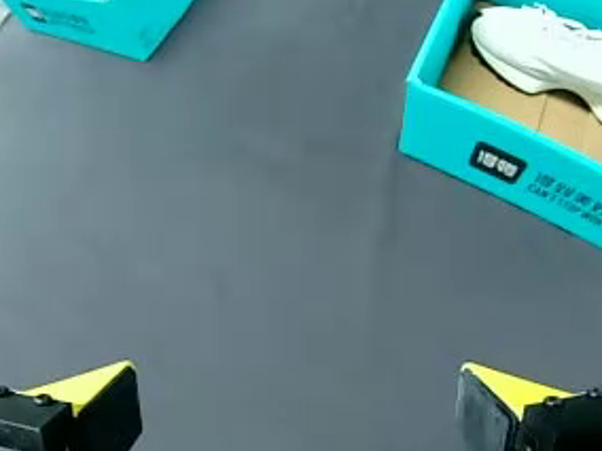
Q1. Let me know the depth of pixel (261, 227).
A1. Judging by eye, pixel (261, 227) is 515 mm from the camera.

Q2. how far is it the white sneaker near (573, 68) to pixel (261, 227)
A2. The white sneaker near (573, 68) and pixel (261, 227) sit about 421 mm from each other.

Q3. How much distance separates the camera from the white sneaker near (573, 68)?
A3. Judging by eye, the white sneaker near (573, 68) is 434 mm from the camera.

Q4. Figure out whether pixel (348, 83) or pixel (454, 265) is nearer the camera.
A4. Between pixel (454, 265) and pixel (348, 83), the one more in the foreground is pixel (454, 265).

